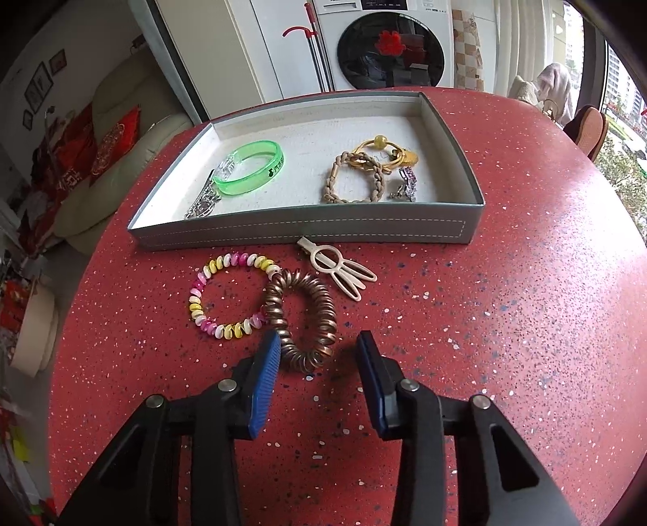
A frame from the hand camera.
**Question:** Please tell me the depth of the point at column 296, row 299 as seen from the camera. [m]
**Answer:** About 0.152 m.

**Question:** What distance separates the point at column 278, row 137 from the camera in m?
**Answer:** Maybe 0.268 m.

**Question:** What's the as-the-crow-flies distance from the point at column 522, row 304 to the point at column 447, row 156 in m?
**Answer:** Looks like 0.129 m.

